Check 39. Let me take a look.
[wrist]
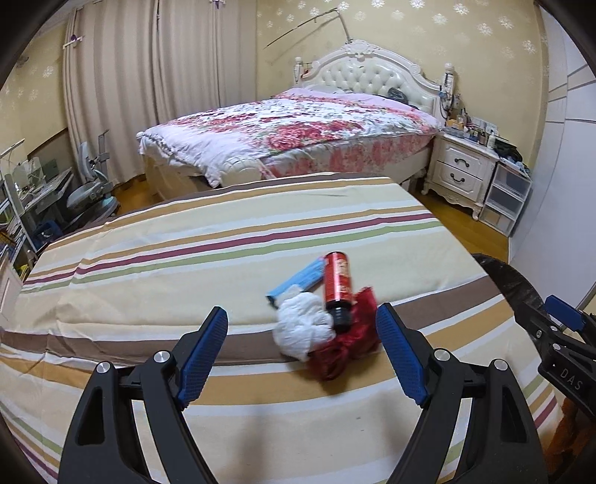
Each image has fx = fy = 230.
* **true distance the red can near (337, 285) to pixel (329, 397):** 87 mm
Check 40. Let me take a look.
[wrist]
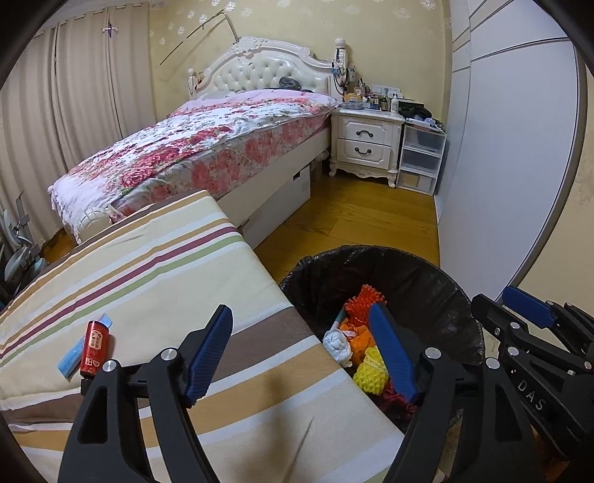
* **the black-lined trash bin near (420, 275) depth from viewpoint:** 301 mm
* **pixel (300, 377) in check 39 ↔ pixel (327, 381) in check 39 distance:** 20 mm
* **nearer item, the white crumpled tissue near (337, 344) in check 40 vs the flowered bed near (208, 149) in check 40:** the white crumpled tissue
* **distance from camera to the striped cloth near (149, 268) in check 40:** 207 mm
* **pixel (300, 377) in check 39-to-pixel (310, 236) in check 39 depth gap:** 115 mm
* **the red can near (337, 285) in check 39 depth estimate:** 179 mm
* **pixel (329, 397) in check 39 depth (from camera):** 133 mm
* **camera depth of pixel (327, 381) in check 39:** 142 mm
